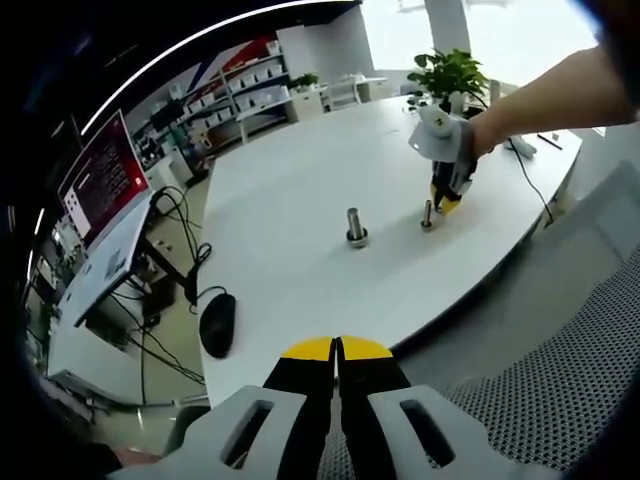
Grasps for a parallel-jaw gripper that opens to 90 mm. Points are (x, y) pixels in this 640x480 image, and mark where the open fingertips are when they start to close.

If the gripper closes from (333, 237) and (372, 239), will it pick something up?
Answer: No

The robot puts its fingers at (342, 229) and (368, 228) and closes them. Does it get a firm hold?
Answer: Yes

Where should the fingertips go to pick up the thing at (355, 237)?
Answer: [[340, 230], [371, 224]]

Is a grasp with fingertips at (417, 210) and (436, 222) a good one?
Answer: Yes

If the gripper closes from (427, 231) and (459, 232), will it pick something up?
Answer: No

